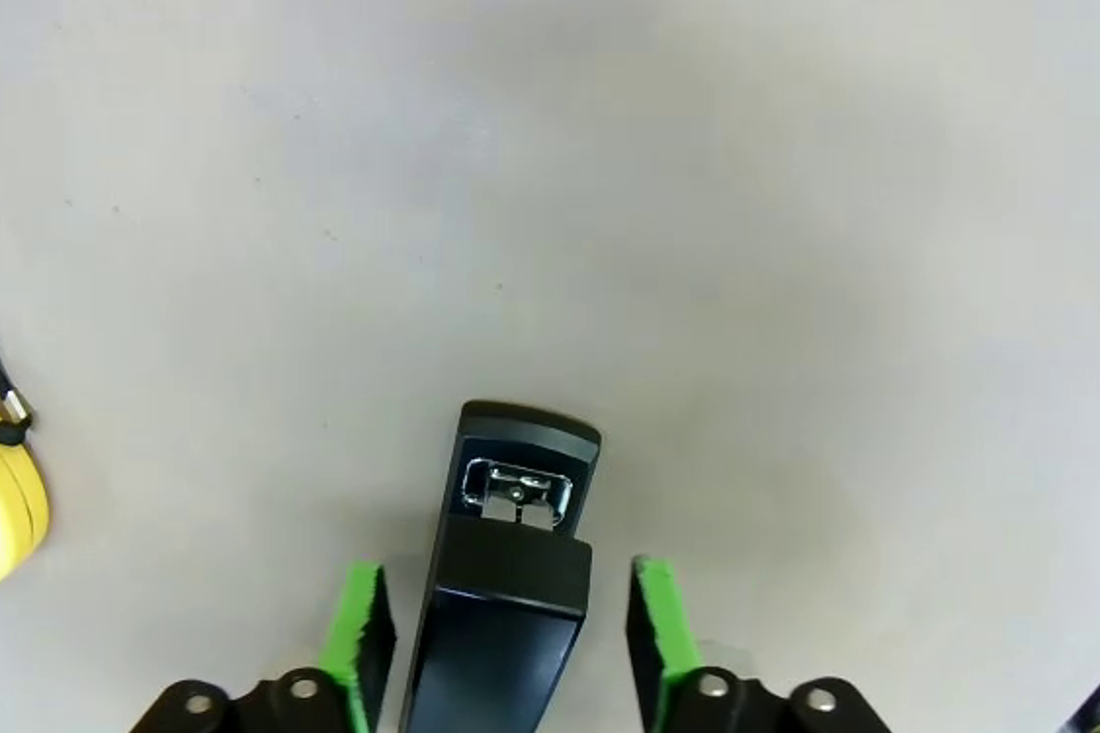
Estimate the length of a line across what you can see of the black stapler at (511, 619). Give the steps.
Physical size ≈ 2.8 cm
Edge pixels: (424, 603), (580, 632)
Size in pixels = √((580 − 424)² + (632 − 603)²) = 159 px
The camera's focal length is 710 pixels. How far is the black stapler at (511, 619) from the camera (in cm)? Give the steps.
Depth = focal length × physical size / size in pixels = 710 × 2.8 / 159 = 12.5 cm
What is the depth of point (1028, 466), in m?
0.159
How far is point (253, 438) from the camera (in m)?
0.171
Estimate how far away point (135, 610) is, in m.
0.199
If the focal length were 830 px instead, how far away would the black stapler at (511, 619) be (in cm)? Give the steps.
Depth = focal length × physical size / size in pixels = 830 × 2.8 / 159 = 14.6 cm
